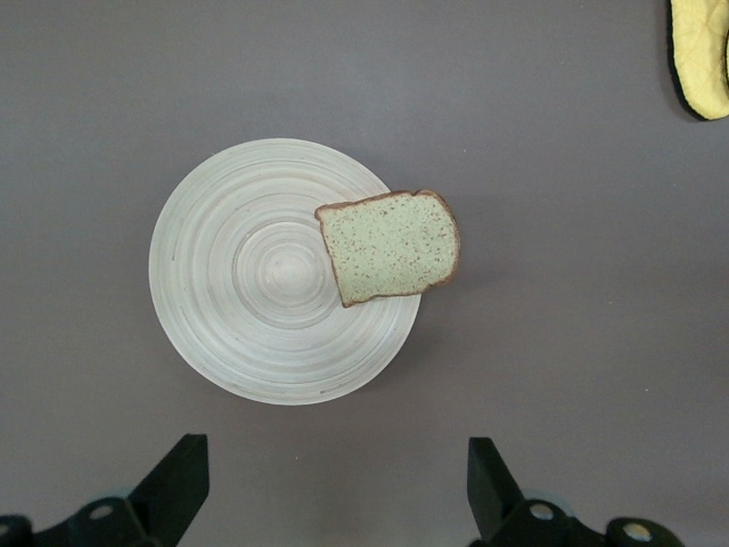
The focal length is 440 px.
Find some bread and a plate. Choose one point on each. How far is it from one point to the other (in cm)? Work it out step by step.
Bread: pixel (393, 245), depth ≈ 46.4 cm
Plate: pixel (251, 285), depth ≈ 51.6 cm
Offset across the image ≈ 16.9 cm
Depth offset = 51.6 - 46.4 = 5.2 cm
Total distance = sqrt(offset across the image^2 + depth offset^2) = sqrt(16.9^2 + 5.2^2) = 17.7 cm
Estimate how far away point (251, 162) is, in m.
0.47
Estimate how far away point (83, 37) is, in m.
0.46
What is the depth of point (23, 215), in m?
0.50
